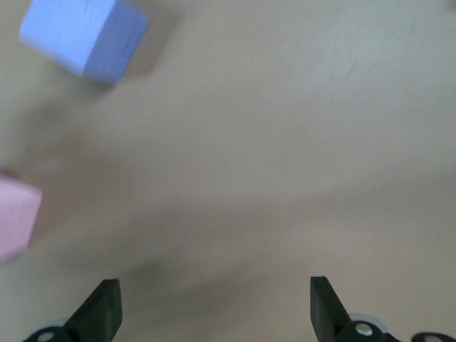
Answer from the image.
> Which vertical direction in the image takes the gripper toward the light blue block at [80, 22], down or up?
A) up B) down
A
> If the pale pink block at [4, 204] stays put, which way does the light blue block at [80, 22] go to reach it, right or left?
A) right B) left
B
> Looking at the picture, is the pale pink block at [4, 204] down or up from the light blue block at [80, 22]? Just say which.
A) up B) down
B
